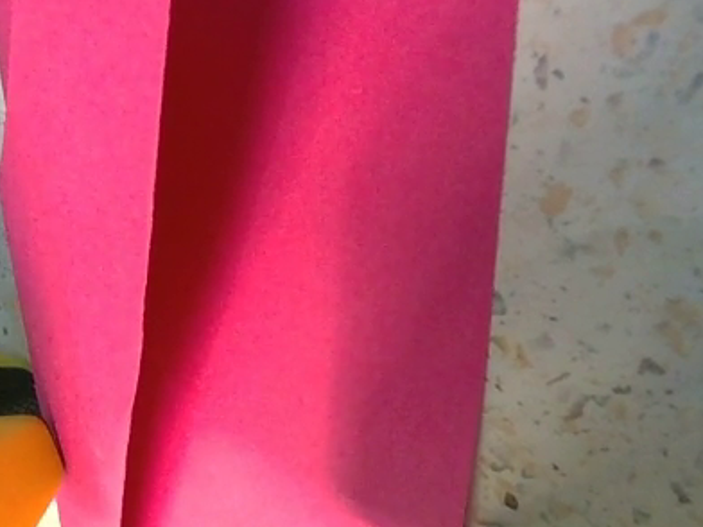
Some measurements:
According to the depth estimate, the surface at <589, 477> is 78 mm from the camera.
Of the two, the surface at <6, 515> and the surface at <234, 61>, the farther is the surface at <6, 515>.
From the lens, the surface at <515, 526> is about 86 mm away.
